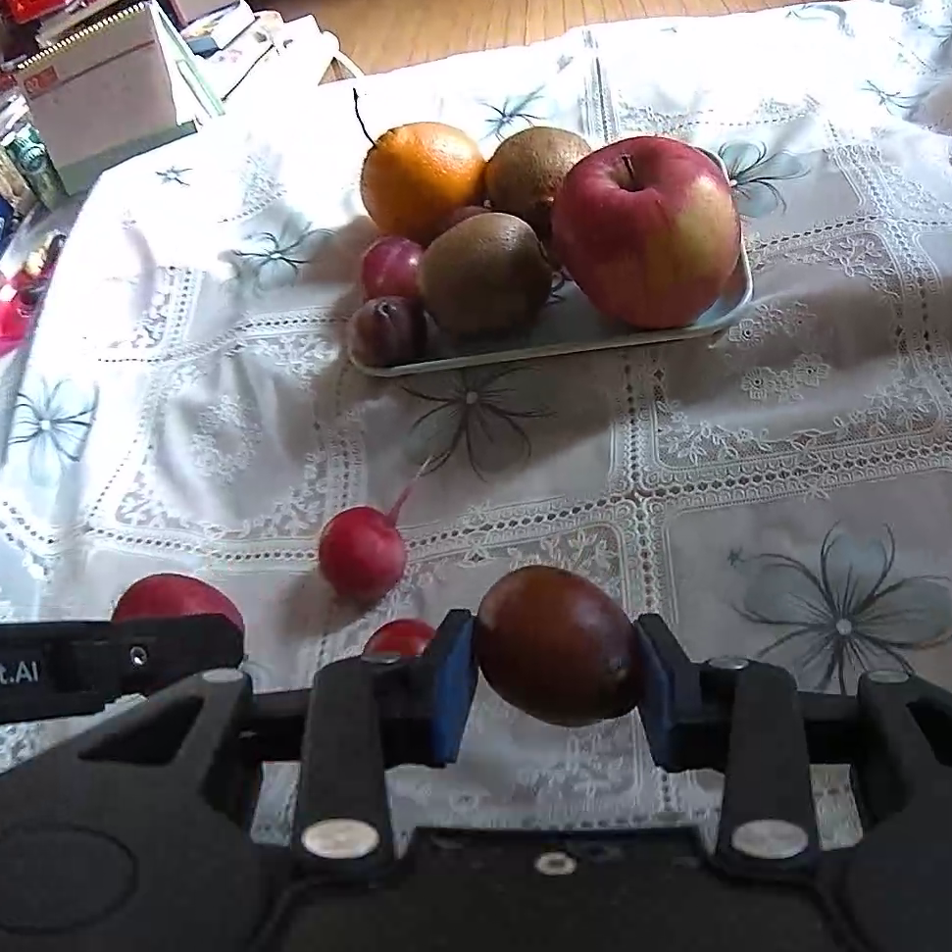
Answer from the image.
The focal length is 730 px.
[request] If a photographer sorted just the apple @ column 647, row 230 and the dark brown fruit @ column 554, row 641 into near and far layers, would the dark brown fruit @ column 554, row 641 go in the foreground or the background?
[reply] The foreground.
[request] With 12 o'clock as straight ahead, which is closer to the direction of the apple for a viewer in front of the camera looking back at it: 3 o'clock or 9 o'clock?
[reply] 9 o'clock.
